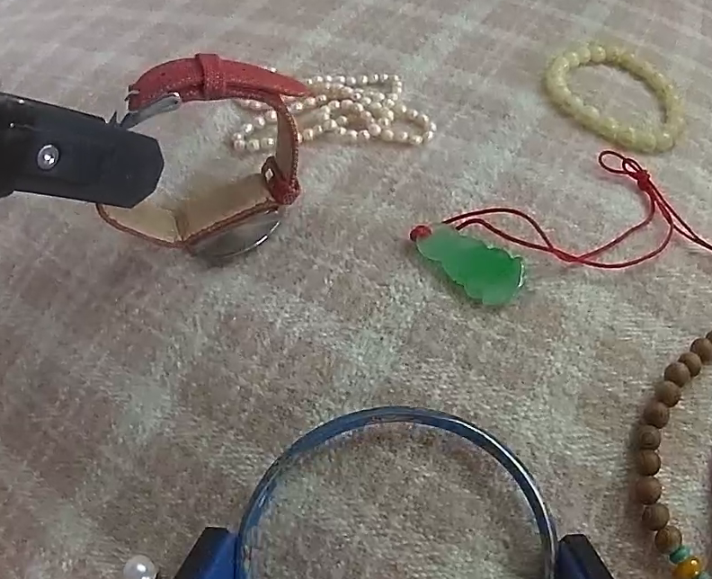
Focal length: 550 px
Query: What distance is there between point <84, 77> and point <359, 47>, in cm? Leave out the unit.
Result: 12.8
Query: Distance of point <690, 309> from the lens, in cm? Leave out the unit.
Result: 13.8
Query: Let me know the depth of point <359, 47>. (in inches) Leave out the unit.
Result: 8.5
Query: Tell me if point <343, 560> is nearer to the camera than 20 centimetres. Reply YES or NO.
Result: YES
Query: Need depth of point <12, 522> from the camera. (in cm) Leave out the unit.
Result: 12.0
